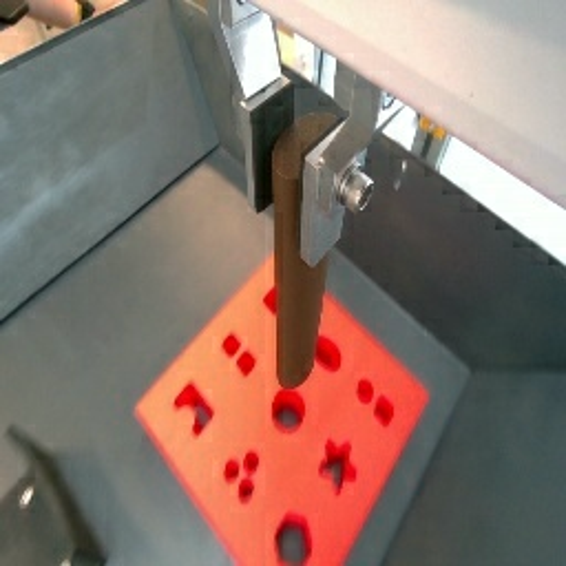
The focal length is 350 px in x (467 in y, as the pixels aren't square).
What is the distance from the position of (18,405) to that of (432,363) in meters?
0.52

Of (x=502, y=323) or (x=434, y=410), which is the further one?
(x=434, y=410)

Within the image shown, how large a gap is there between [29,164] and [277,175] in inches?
19.14

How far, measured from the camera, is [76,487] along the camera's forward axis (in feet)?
1.24

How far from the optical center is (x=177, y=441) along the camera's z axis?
352mm

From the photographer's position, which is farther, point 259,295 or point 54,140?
point 54,140

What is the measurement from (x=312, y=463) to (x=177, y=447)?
0.451ft

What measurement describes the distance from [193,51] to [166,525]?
0.54 m

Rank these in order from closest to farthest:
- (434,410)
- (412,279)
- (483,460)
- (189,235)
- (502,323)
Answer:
(483,460)
(502,323)
(434,410)
(412,279)
(189,235)

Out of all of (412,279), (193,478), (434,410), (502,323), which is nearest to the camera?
(193,478)

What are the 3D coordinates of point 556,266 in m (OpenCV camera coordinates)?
(0.277, -0.012, 0.338)

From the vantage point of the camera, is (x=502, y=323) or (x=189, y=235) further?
(x=189, y=235)

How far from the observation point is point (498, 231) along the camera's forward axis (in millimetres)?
365

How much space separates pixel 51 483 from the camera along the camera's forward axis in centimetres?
33.5

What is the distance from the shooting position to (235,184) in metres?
0.58

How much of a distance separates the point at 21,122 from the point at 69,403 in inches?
11.59

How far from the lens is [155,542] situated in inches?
14.04

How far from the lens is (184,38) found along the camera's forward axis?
0.58 meters

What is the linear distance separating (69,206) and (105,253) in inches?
2.68

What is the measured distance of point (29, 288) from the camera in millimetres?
472

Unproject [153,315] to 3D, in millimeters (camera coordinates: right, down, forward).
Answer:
(-168, 33, 471)

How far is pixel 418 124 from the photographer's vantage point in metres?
0.45

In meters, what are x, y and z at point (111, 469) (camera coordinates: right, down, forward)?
(-0.186, 0.158, 0.385)
